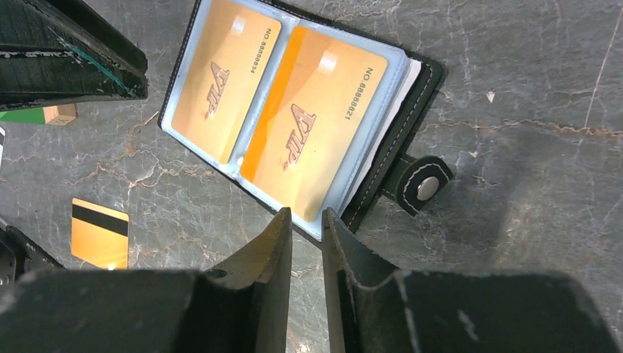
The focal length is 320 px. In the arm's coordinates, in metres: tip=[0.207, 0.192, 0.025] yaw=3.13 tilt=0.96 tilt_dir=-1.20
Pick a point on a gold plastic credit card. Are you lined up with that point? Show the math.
Gold plastic credit card: at (98, 222)
Going straight down, the gripper lands at: (316, 210)
Error right in the picture ≈ -0.216 m
Error up in the picture ≈ -0.025 m
Picture right, in the arm's axes = (cos(yaw), sin(yaw)) = (cos(3.13), sin(3.13)) = (-1.000, 0.012)
Picture up, in the arm's axes = (-sin(yaw), cos(yaw)) = (-0.012, -1.000)
Move = error right · picture right + error up · picture up = -0.216 · (-1.000, 0.012) + (-0.025) · (-0.012, -1.000) = (0.216, 0.022) m
Target = tip + move = (0.207, 0.192) + (0.216, 0.022) = (0.423, 0.214) m
Distance to move = √(0.216² + 0.022²) = 0.217 m
Lined up (within 0.02 m)? 0.217 ≥ 0.02, so no
